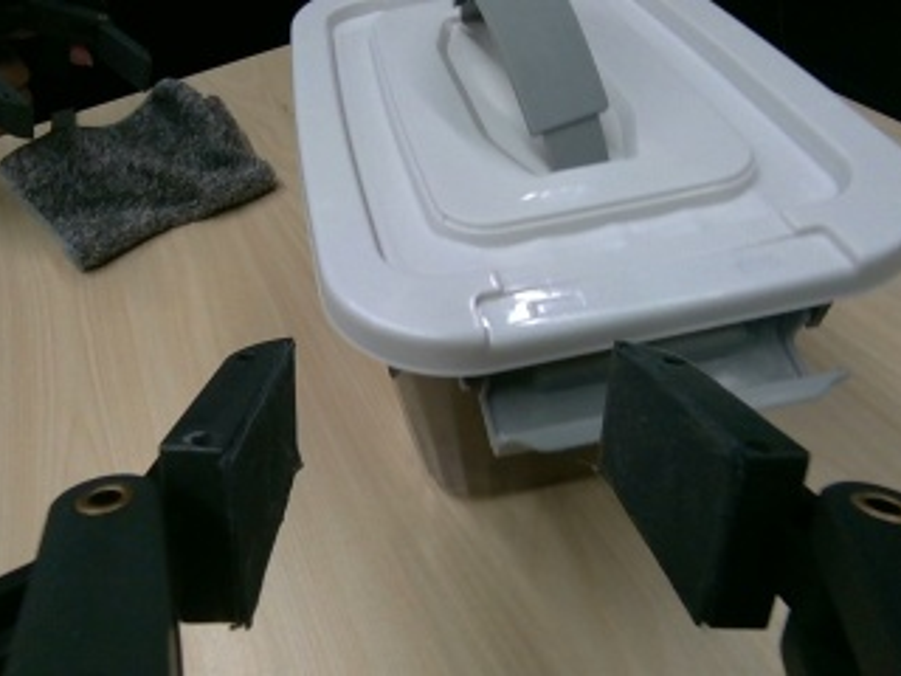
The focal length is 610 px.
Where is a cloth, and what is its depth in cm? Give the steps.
Pixel: (142, 170)
Endpoints: (31, 211), (235, 123)
Apparent span = sqrt((235 - 31)^2 + (211 - 123)^2) = 222 px
Actual span: about 14.9 cm
Depth = focal length * actual span / apparent span = 610 * 14.9 / 222 = 40.9 cm
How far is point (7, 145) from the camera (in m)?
0.52
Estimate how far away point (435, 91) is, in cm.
22.4
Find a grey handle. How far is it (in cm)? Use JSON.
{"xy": [542, 57], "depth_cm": 18.2}
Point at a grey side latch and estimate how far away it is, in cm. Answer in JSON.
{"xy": [547, 415], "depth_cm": 16.2}
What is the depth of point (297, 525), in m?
0.26
